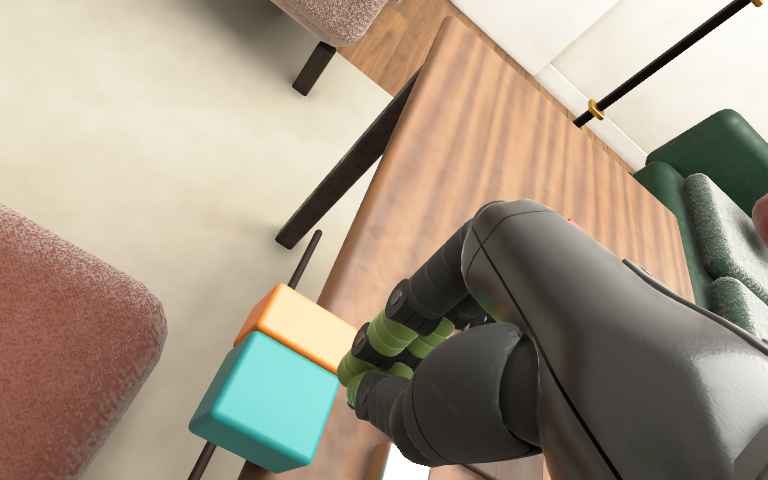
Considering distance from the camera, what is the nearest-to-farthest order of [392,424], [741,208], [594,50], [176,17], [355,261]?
[392,424]
[355,261]
[176,17]
[741,208]
[594,50]

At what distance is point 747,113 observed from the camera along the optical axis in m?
2.875

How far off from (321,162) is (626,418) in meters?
1.546

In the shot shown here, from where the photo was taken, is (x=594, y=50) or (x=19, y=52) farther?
(x=594, y=50)

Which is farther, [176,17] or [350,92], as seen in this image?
[350,92]

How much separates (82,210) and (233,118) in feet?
1.736

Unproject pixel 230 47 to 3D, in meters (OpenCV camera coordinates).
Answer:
(-0.509, -0.638, 1.578)

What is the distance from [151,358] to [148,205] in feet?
1.680

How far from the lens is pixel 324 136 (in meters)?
1.638

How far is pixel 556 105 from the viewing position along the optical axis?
3036 millimetres

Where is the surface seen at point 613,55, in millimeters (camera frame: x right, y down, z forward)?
(1369, -1100, 2841)

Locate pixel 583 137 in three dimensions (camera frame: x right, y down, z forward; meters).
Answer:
(0.384, -0.197, 0.917)

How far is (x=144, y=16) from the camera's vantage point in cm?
143.2

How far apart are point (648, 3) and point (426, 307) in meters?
3.126

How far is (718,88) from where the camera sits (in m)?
2.818

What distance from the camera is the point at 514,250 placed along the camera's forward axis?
0.114 metres

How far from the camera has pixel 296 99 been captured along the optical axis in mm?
1644

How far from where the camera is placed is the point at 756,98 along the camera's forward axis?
2.802 meters

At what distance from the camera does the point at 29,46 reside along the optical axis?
1180 mm

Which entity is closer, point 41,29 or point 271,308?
point 271,308

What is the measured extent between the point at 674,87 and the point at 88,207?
313.6 centimetres

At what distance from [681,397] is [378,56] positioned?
2208mm

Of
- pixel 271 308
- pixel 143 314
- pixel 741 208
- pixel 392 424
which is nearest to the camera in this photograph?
pixel 392 424
